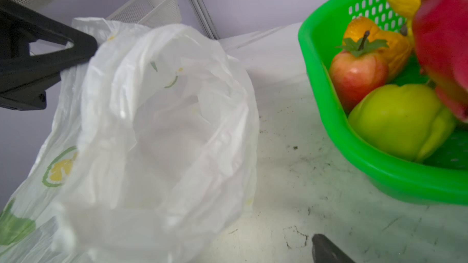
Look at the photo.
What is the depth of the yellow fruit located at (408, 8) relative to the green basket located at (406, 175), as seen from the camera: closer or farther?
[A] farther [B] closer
[A] farther

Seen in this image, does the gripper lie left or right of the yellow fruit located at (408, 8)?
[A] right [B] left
[B] left

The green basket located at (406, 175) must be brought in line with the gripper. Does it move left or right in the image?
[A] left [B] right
[A] left

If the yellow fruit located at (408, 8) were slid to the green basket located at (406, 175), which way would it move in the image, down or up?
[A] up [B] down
[B] down

